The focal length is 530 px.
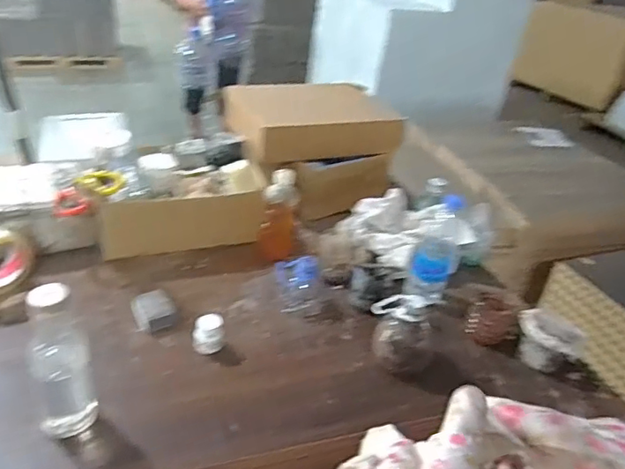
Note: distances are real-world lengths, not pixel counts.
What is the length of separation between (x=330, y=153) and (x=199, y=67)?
1.776m

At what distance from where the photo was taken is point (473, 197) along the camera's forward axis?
1921mm

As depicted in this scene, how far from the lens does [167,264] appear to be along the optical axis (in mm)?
1011

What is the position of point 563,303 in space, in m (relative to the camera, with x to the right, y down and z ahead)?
(0.764, 0.211, 1.658)

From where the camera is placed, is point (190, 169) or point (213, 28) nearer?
point (190, 169)

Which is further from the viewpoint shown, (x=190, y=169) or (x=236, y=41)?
(x=236, y=41)

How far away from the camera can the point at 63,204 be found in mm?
936

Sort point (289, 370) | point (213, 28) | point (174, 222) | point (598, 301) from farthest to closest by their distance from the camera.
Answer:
point (213, 28) > point (598, 301) > point (174, 222) > point (289, 370)

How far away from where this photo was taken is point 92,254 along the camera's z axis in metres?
1.001

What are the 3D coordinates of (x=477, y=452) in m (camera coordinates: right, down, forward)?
(0.076, 0.101, 0.251)

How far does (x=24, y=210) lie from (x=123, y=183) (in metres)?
0.169

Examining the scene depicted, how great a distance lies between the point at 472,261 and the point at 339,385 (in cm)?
40.4

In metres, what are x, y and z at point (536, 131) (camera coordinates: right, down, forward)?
(0.927, -0.426, 2.252)

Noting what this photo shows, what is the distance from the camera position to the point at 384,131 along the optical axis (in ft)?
3.929

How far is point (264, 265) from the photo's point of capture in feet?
3.308

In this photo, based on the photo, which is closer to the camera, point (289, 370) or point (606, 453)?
point (606, 453)

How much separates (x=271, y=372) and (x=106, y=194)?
0.426 m

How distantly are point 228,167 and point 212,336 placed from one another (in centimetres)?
36.3

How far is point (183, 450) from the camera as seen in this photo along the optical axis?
666 millimetres

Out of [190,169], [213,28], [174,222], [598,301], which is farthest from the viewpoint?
[213,28]

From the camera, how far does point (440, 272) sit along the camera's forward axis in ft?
3.181

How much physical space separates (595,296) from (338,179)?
90.0 cm

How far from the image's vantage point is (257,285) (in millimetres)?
982
